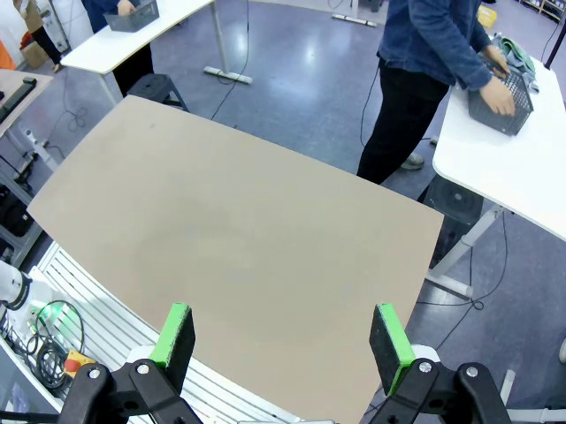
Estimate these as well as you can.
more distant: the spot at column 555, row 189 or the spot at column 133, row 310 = The spot at column 555, row 189.
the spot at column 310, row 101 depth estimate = 7.6 feet.
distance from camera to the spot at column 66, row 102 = 8.7 feet.
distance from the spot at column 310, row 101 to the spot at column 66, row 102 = 8.2 feet.
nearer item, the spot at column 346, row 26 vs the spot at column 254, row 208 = The spot at column 254, row 208.
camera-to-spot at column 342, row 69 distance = 8.2 feet.
